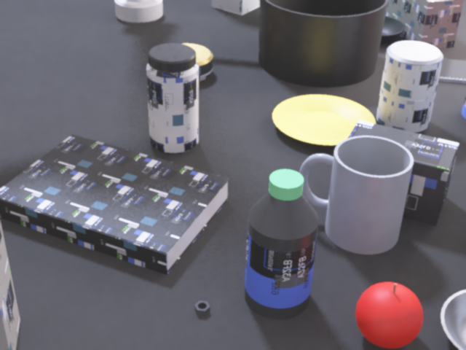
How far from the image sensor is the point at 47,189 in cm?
78.3

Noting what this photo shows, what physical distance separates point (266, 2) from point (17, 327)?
24.94 inches

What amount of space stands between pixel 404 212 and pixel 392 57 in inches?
9.11

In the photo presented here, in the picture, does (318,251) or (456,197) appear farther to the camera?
(456,197)

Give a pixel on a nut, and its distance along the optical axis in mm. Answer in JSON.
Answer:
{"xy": [202, 305], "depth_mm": 672}

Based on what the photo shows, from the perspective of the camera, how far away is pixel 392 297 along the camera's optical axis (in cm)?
61.4

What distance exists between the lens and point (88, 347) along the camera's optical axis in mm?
629

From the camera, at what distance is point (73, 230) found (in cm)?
73.9

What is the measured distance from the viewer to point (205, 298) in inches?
26.96

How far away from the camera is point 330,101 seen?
3.321 ft

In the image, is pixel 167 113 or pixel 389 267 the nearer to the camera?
pixel 389 267

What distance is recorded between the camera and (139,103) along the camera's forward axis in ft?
3.34

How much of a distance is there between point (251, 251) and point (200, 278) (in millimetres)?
93

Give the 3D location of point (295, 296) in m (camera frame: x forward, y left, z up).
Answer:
(0.651, -0.058, -0.113)

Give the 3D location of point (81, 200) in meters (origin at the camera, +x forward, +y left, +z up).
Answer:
(0.767, 0.167, -0.028)

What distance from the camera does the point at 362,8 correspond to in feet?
3.83

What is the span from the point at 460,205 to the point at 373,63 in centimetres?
35.5

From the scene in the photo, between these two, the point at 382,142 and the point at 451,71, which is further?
the point at 451,71

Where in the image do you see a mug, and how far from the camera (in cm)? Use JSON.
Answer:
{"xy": [361, 196], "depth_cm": 70.8}
